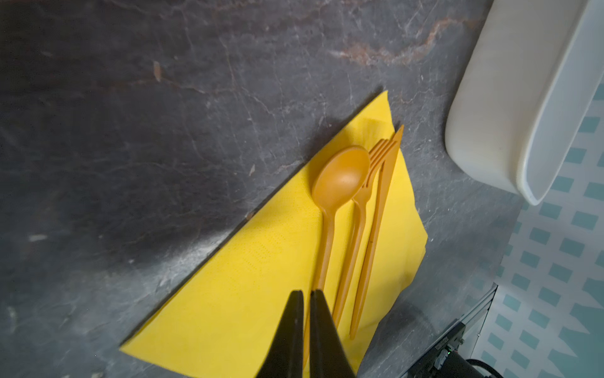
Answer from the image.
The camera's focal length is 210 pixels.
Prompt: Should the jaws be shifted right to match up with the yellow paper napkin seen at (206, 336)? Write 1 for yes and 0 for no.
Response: 0

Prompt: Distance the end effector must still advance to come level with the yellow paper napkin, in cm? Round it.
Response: The fingertips would come level with the yellow paper napkin after a forward move of 1 centimetre.

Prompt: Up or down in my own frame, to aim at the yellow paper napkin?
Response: In this camera frame, the fingers aim at the yellow paper napkin once they move down.

